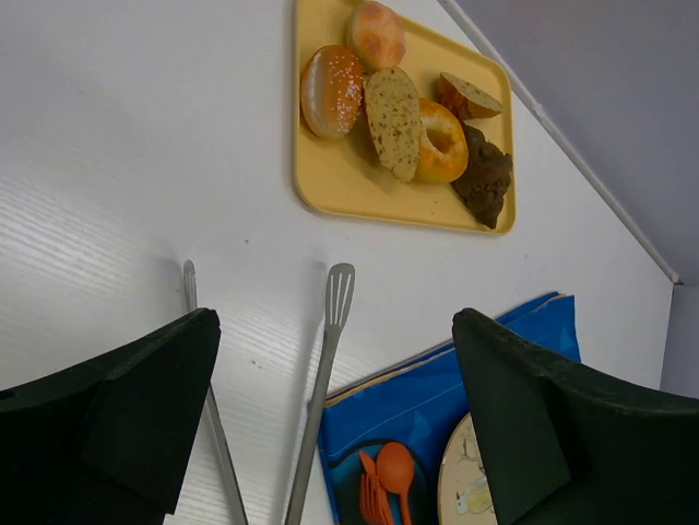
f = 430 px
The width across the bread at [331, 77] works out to 2 inches.
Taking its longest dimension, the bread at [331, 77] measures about 3 inches.
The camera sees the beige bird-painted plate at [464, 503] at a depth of 18 inches.
